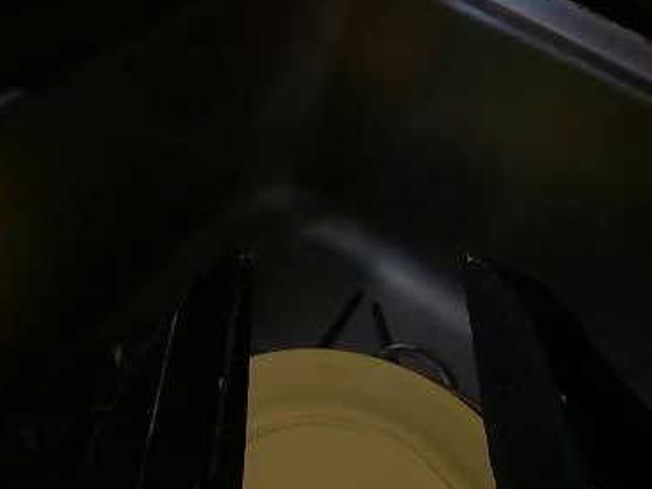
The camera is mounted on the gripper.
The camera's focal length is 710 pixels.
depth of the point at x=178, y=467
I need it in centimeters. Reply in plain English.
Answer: The distance from the camera to the point at x=178, y=467 is 7.1 centimeters.
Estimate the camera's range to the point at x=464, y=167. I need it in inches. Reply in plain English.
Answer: The distance between the lens and the point at x=464, y=167 is 16.0 inches.
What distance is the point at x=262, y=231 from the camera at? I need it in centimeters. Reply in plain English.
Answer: The range from the camera to the point at x=262, y=231 is 44.0 centimeters.
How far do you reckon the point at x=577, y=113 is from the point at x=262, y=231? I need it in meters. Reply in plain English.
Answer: The straight-line distance between the point at x=577, y=113 and the point at x=262, y=231 is 0.194 meters.
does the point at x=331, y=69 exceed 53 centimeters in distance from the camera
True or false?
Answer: false
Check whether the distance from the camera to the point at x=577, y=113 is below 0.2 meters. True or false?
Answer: false
